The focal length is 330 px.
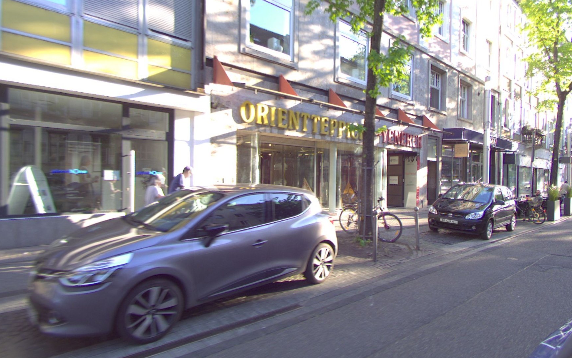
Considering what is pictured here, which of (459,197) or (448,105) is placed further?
(448,105)

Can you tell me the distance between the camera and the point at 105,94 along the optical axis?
23.5 ft

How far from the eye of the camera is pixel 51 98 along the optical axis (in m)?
7.75

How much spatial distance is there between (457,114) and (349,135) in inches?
392

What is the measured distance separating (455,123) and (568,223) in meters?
7.99

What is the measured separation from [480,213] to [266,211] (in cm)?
721

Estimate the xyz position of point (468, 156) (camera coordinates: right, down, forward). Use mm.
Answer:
(11362, -1380, 20376)

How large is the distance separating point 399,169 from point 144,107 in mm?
12966

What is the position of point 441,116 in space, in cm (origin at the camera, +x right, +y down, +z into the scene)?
(835, -321, 1762)

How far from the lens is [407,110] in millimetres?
15490

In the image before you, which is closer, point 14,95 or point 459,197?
point 14,95

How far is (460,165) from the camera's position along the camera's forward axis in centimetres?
2074

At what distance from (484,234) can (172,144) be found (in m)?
8.71

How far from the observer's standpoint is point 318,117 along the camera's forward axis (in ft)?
37.9

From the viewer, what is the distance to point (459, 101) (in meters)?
19.0

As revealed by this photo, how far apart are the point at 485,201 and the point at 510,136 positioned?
61.9 ft

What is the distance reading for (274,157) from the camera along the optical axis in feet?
58.2

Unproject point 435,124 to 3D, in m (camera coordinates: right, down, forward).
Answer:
(7.63, -2.67, 16.67)

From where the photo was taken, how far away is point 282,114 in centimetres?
1060

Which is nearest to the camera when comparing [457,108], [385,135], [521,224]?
[521,224]

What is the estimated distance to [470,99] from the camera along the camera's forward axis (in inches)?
808

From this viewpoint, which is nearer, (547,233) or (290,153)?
(547,233)

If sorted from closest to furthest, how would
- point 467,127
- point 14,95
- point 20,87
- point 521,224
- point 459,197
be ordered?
point 20,87 → point 14,95 → point 459,197 → point 521,224 → point 467,127
